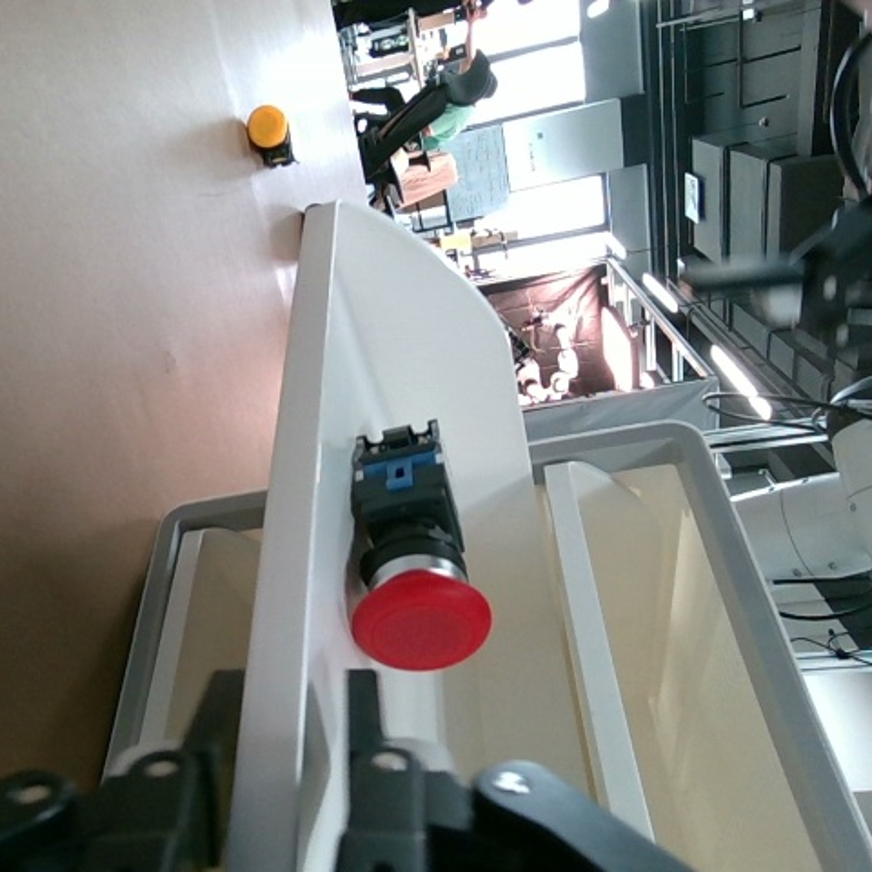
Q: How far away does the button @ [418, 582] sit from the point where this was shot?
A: 195 mm.
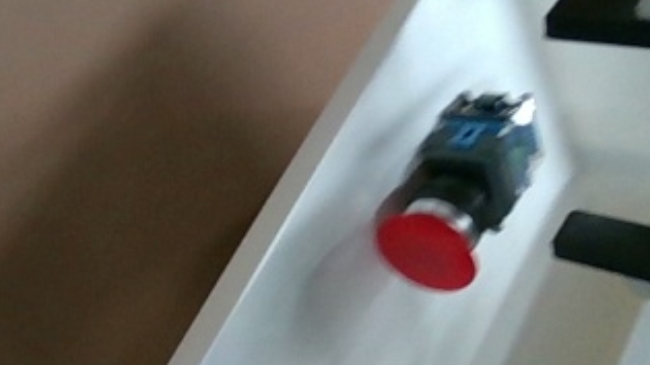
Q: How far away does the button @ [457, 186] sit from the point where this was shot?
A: 288 mm.
